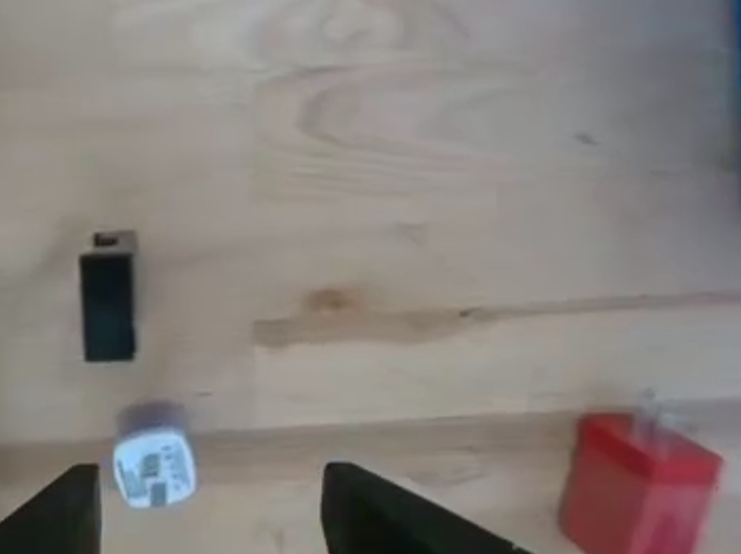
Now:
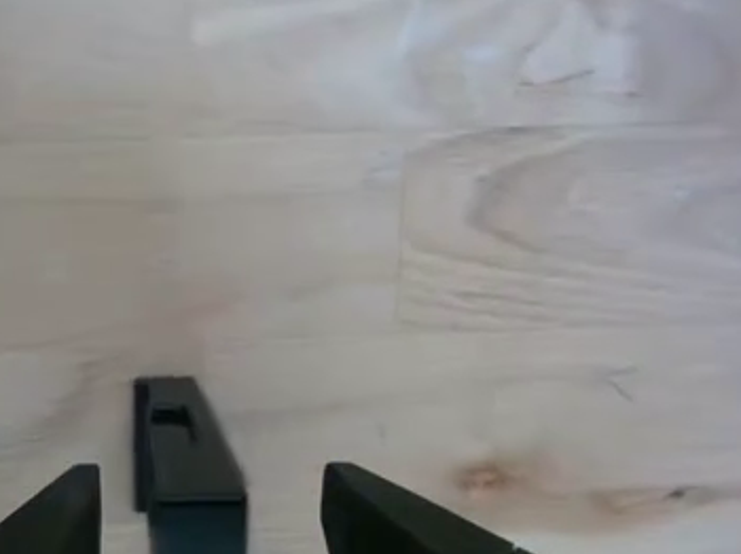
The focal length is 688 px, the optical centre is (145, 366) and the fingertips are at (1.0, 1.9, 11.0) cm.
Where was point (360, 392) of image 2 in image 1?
[238, 240]
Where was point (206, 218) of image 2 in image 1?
[132, 131]
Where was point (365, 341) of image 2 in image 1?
[238, 207]
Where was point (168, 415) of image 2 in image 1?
[115, 257]
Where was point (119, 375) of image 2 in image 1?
[84, 231]
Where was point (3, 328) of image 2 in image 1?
[14, 203]
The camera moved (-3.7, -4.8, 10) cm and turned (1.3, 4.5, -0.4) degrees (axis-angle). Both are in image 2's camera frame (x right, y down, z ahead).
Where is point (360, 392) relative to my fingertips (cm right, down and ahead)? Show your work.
Match in image 1: (238, 240)
Lens distortion: small
Corrected for the turn = (238, 240) rotated by (-1.3, -4.5, 0.4) degrees = (184, 257)
Parallax in x = 184 - 360 = -176 px
Pixels from centre = 184 - 145 = 39 px
Depth = (focal length * move right - pixels from centre * move ahead) / parallax = (688 * (-3.7) - 39 * 10) / (-176) = (-2545.6 - 390) / (-176) = -2935.6 / (-176) = 16.7 cm
Right of the camera = (x - centre x) * depth / focal length = (360 - 145) * 16.7 / 688 = 5.2 cm
Down from the camera = (y - centre y) * depth / focal length = (392 - 366) * 16.7 / 688 = 0.6 cm
From the fingertips = (right, down, depth) - fingertips = (5.2, 0.6, 16.7) - (1.0, 1.9, 11.0) = (4.2, -1.3, 5.7) cm
Is that point where the fingertips would close? no
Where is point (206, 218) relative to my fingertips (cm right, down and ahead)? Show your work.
Match in image 1: (132, 131)
Lens distortion: small
Corrected for the turn = (132, 131) rotated by (-1.3, -4.5, 0.4) degrees = (80, 147)
Parallax in x = 80 - 206 = -126 px
Pixels from centre = 80 - 145 = -65 px
Depth = (focal length * move right - pixels from centre * move ahead) / parallax = (688 * (-3.7) - (-65) * 10) / (-126) = (-2545.6 - (-650)) / (-126) = -1895.6 / (-126) = 15.0 cm
Right of the camera = (x - centre x) * depth / focal length = (206 - 145) * 15.0 / 688 = 1.3 cm
Down from the camera = (y - centre y) * depth / focal length = (218 - 366) * 15.0 / 688 = -3.2 cm
From the fingertips = (right, down, depth) - fingertips = (1.3, -3.2, 15.0) - (1.0, 1.9, 11.0) = (0.3, -5.1, 4.0) cm
Is that point where the fingertips would close? no
